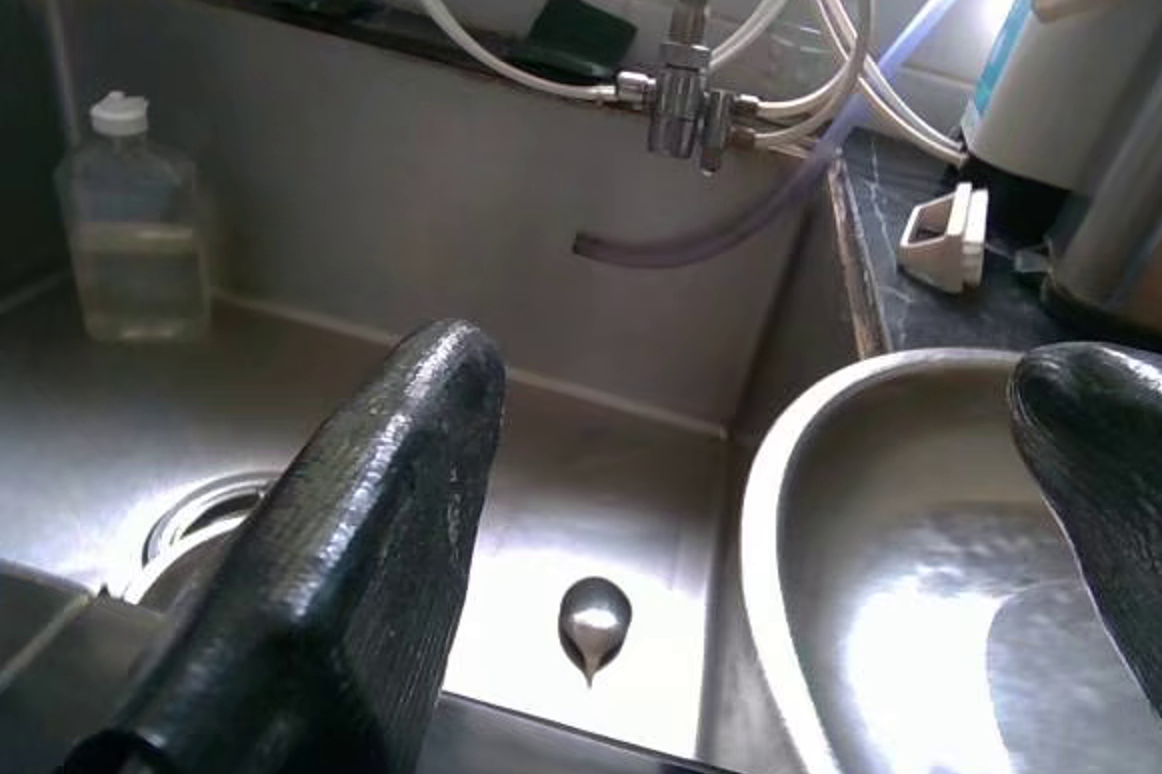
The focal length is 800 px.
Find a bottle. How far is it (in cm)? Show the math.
Pixel: (131, 205)
Opposite edges: (114, 92), (148, 338)
Apparent size = √((148 - 114)² + (338 - 92)²) = 248 px
Real size ≈ 17.5 cm
Distance = focal length · real size / apparent size = 800 · 17.5 / 248 = 56.5 cm
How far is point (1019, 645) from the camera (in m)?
0.159
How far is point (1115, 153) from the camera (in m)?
0.335
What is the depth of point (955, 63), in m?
0.500
